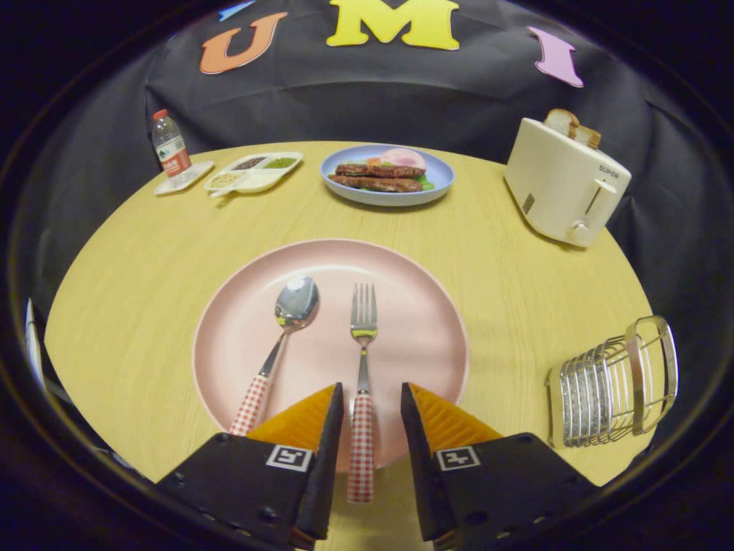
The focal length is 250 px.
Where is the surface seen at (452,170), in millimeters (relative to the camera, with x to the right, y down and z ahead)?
(131, -191, 338)

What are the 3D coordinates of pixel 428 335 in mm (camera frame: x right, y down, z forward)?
(45, 51, 174)

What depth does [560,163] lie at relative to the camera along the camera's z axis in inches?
7.65

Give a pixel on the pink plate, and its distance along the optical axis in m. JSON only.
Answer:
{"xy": [420, 306], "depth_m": 0.191}

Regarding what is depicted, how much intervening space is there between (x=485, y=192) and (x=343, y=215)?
24.4 cm

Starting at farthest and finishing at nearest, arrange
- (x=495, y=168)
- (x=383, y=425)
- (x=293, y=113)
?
(x=293, y=113) → (x=495, y=168) → (x=383, y=425)

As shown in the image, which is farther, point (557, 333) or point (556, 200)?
point (556, 200)

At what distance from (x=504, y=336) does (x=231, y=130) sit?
34.25 inches

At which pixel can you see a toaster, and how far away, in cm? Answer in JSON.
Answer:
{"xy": [564, 180], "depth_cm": 20.1}

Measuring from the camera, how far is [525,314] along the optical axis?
0.194 meters

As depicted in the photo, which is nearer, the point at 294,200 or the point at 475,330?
the point at 475,330

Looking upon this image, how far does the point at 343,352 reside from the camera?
16.9cm

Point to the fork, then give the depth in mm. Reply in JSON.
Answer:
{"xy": [364, 359], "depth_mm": 164}

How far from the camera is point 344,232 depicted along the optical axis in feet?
0.886

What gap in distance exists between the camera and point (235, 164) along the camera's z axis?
0.396 meters

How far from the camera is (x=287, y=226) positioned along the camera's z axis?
280mm

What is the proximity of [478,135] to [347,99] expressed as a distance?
0.351 meters

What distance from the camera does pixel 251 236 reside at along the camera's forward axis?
0.268 meters

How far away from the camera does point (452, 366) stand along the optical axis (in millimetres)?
151

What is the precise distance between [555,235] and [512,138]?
434mm

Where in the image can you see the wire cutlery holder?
(612, 390)
